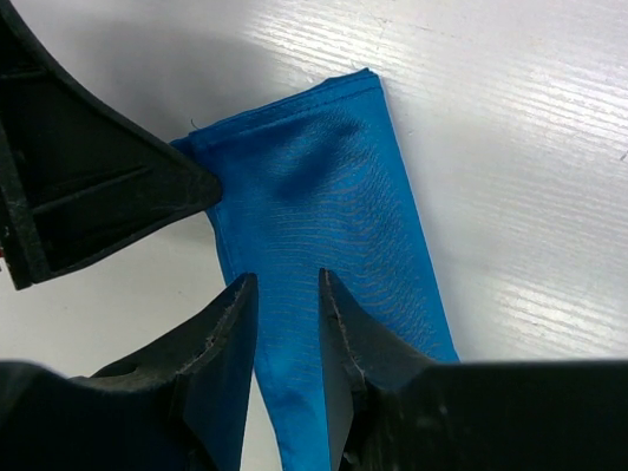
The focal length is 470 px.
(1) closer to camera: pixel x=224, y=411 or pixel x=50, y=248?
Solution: pixel x=224, y=411
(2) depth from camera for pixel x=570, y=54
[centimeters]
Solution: 18.6
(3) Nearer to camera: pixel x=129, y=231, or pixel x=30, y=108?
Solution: pixel x=30, y=108
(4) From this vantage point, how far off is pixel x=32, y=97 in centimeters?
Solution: 13.6
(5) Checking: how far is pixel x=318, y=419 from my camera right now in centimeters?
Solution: 23.7
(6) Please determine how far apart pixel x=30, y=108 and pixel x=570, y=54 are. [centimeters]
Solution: 19.8
